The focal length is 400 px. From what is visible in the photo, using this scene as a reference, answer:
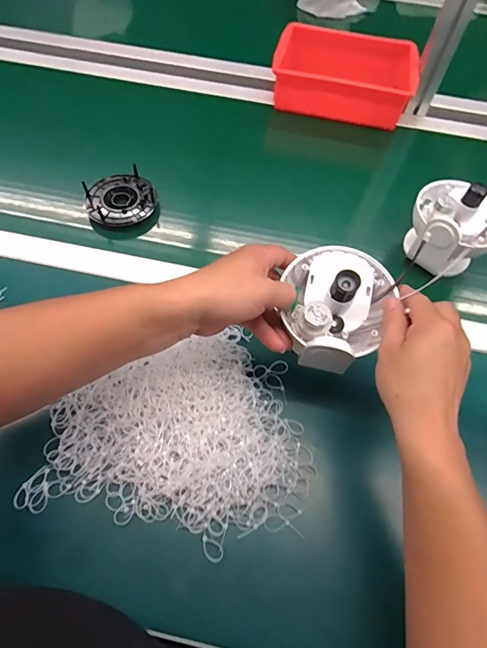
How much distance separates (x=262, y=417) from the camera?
16.87 inches

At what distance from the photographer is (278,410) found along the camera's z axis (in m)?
0.442

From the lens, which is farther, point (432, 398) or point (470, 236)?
point (470, 236)

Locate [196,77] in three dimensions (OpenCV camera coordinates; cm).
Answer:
(-9.7, -50.8, 81.5)

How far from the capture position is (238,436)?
407 millimetres

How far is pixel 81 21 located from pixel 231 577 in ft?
4.379

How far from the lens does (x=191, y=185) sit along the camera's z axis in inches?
36.58

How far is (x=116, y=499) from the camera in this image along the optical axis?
1.285 ft

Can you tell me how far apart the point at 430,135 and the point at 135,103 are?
0.595m

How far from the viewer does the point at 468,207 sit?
1.627ft

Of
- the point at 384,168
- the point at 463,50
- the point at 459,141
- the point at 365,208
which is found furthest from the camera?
the point at 463,50

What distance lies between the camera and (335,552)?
1.399 feet

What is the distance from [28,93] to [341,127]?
62.5 cm

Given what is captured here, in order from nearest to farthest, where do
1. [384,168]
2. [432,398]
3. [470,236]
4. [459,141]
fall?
[432,398]
[470,236]
[459,141]
[384,168]

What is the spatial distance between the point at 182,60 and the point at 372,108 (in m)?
0.411

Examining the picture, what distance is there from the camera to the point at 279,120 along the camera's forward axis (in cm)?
75.9

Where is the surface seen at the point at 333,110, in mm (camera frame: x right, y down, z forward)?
(159, -378, 702)

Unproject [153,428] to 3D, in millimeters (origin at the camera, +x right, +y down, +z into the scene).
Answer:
(-92, 107, 405)

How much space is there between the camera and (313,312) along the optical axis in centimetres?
35.9

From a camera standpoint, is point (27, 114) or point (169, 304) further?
point (27, 114)

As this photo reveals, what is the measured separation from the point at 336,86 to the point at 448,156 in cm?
27.7

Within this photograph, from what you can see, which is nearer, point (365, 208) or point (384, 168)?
point (384, 168)

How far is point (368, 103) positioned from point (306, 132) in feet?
0.423
